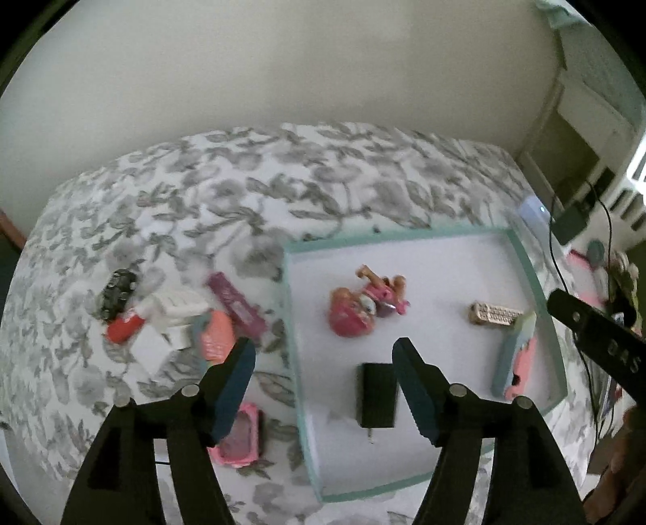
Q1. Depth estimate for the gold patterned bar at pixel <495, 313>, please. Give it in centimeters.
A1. 21.3

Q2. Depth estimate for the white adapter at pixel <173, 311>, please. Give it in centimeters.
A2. 18.2

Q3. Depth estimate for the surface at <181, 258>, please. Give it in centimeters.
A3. 26.2

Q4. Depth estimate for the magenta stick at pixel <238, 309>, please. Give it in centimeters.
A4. 22.6

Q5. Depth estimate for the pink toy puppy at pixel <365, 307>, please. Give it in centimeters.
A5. 19.9

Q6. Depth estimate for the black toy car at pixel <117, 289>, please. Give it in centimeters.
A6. 21.9

